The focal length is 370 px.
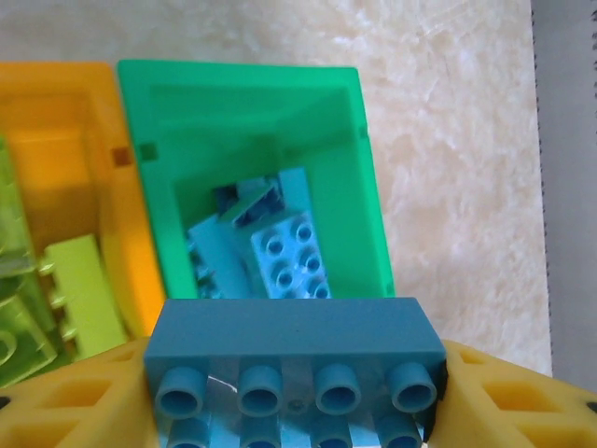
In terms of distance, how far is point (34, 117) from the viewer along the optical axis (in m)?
0.16

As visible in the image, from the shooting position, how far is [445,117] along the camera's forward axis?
0.36 meters

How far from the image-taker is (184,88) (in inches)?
5.92

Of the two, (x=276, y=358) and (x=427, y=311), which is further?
(x=427, y=311)

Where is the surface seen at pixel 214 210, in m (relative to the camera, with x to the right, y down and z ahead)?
(-0.049, -0.010, 0.231)

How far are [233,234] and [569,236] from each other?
514 mm

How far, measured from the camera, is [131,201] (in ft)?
0.45

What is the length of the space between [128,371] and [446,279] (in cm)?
34.2

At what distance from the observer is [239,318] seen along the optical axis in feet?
0.28

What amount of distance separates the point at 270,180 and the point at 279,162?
1.50 inches

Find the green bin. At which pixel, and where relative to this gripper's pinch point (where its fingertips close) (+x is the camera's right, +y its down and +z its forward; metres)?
(371, 187), offset (0.043, -0.056, 0.109)

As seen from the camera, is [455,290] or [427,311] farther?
[455,290]

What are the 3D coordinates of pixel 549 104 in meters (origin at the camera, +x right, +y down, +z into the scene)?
(0.353, -0.168, 0.497)

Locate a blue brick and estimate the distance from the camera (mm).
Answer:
[297, 341], 78 mm

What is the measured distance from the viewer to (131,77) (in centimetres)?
13.6

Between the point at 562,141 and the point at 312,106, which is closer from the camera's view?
the point at 312,106

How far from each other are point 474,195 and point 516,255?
0.11m

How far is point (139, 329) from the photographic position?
14.8 centimetres

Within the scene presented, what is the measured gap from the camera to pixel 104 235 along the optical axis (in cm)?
16.6
